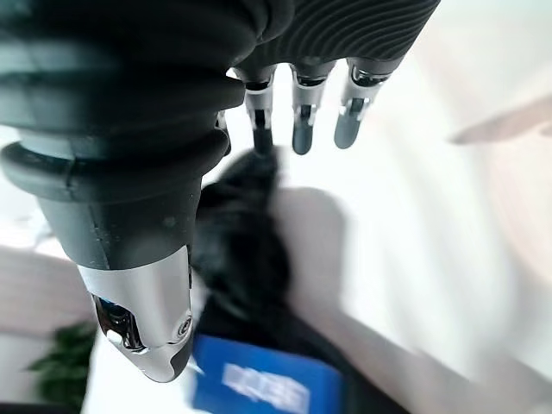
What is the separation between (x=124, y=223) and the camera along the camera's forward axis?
0.199 feet

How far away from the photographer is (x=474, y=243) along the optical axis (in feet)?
0.646

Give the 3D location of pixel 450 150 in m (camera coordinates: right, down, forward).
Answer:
(0.141, -0.052, 0.203)

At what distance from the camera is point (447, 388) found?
0.225 m

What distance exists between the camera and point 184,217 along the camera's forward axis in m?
0.071

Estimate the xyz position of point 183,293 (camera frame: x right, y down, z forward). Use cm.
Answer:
(-2.5, 2.3, 8.6)

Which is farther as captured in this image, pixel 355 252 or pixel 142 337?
pixel 355 252

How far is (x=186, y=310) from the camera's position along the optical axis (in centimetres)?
9.2

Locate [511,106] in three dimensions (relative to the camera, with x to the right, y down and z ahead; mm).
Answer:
(175, -80, 188)

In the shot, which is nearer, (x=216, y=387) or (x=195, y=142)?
(x=195, y=142)

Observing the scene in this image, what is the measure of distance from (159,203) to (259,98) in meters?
0.092

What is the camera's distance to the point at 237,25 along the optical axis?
5.2 cm

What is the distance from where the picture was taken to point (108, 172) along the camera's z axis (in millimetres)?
52

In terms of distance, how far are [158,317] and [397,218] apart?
19.5 centimetres

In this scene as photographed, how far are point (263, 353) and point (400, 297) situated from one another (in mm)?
116

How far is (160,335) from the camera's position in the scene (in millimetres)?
89

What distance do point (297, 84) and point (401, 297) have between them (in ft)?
0.586

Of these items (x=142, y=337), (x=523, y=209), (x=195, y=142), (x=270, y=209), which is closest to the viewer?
(x=195, y=142)

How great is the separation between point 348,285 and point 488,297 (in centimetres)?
10.0

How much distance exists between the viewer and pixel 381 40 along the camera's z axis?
81 millimetres

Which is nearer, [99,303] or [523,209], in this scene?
[99,303]

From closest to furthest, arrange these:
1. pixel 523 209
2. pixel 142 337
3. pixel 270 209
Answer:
1. pixel 142 337
2. pixel 523 209
3. pixel 270 209

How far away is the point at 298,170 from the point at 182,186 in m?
0.238
